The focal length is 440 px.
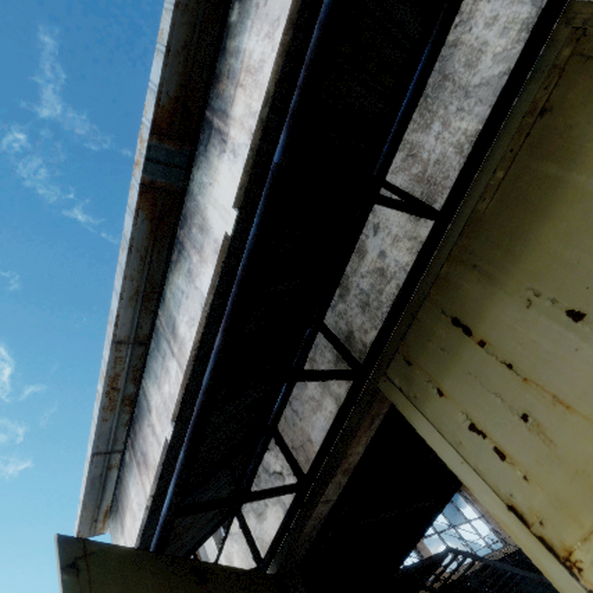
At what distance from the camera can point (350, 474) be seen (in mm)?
4369

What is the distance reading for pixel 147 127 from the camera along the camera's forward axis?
7.60 metres

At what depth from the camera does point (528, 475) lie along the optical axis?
2573 millimetres

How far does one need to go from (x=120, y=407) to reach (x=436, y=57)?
29.8 ft

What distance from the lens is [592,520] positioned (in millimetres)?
2255

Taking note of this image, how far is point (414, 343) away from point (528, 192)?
132 cm

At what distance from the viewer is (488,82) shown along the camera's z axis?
3.18 m

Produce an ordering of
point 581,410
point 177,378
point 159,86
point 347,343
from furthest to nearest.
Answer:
point 177,378, point 159,86, point 347,343, point 581,410

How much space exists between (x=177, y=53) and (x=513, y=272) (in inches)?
250

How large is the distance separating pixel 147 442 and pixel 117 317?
103 inches

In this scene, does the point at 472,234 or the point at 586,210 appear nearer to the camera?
the point at 586,210

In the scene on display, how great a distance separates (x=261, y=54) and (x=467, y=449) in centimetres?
541

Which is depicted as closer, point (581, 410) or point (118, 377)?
point (581, 410)

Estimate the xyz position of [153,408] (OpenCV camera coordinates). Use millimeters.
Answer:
(-2849, 2292, 8856)

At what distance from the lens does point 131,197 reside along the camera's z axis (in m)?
8.25

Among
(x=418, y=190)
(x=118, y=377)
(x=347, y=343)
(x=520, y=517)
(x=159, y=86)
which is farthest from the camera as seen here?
(x=118, y=377)

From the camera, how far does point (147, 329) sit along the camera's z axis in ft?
30.3

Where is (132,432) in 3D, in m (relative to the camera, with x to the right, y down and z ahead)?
(-3.70, 3.13, 10.00)

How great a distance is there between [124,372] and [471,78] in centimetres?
849

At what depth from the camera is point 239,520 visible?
17.8 feet

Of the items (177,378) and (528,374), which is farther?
(177,378)

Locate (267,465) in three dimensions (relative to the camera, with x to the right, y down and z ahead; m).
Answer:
(-0.35, 2.04, 5.15)

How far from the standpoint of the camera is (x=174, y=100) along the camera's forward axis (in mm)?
7446
